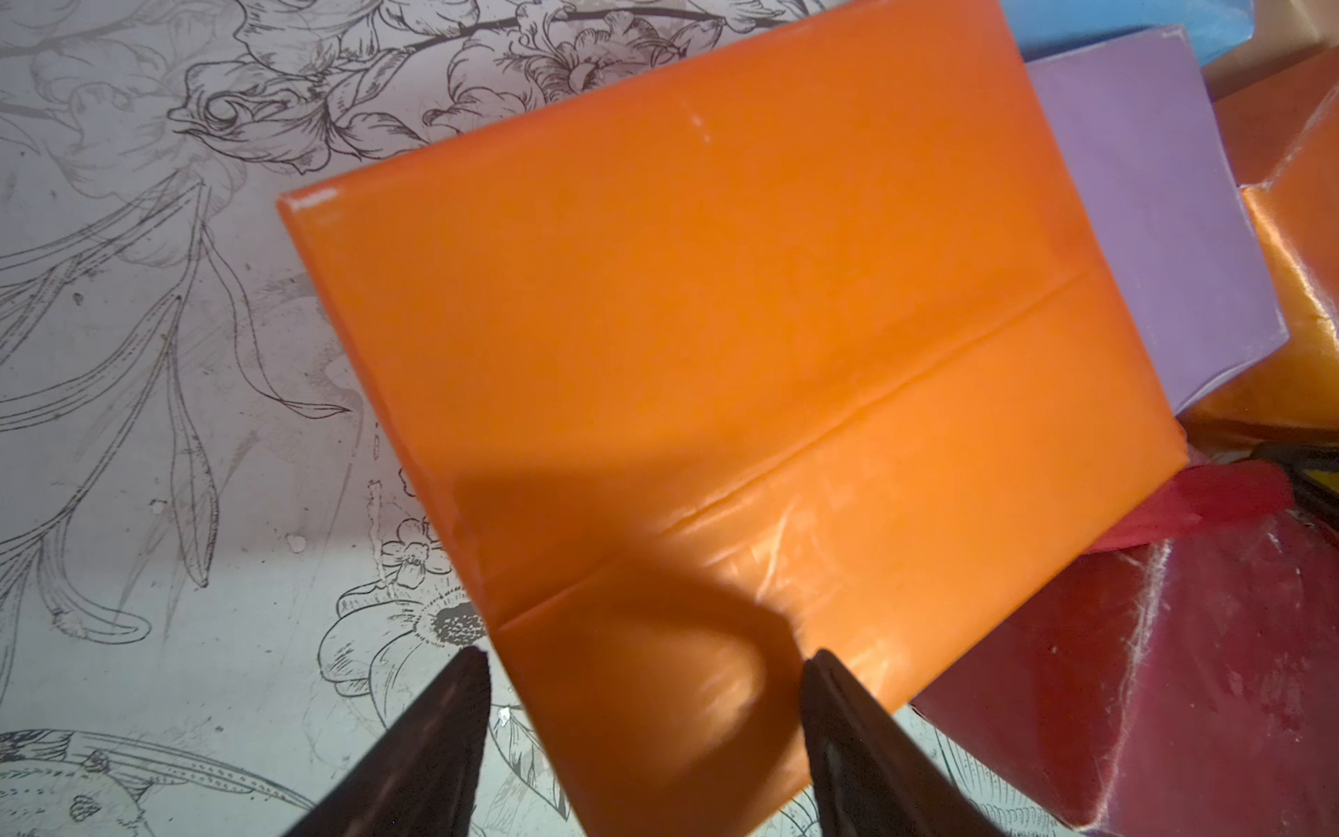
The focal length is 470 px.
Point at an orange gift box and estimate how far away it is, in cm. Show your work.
Pixel: (732, 321)
Opposite edges: (628, 81), (895, 706)
Span in pixels = sqrt((895 - 628)^2 + (706 - 81)^2) = 680 px
Physical span: about 13.3 cm
Distance from the camera = focal length * physical span / span in pixels = 470 * 13.3 / 680 = 9.2 cm
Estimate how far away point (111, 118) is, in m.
0.166
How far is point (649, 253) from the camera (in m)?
0.092
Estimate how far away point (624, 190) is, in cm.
9.2
